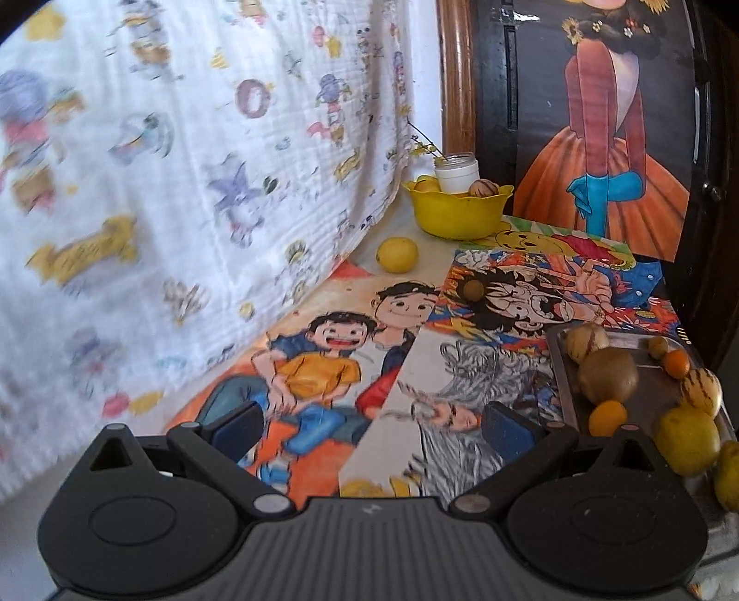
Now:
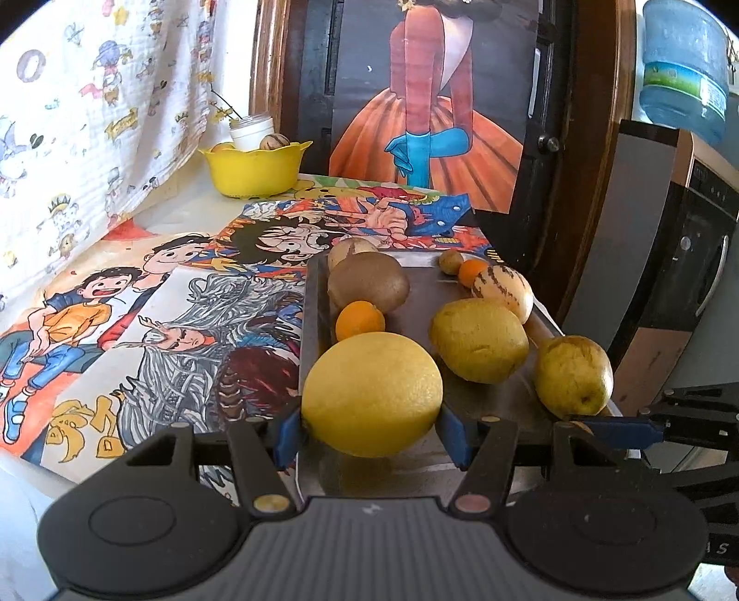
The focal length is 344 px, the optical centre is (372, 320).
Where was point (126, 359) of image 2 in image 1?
[403, 435]
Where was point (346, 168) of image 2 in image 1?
[530, 204]
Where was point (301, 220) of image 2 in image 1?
[517, 276]
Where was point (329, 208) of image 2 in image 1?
[540, 265]
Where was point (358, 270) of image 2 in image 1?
[607, 368]
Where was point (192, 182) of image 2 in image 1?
[393, 215]
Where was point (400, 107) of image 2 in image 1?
[580, 147]
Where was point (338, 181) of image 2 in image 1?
[532, 226]
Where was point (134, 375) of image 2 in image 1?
[420, 454]
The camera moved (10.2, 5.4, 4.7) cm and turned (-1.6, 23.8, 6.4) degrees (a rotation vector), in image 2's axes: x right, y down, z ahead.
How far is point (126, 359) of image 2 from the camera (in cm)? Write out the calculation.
Same point in image 1: (403, 435)
Lens distortion: too large to triangulate
Depth by eye ≈ 19.3 cm
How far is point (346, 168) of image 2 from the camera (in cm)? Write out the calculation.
Same point in image 1: (530, 204)
Lens distortion: too large to triangulate
Depth by eye ≈ 93.1 cm
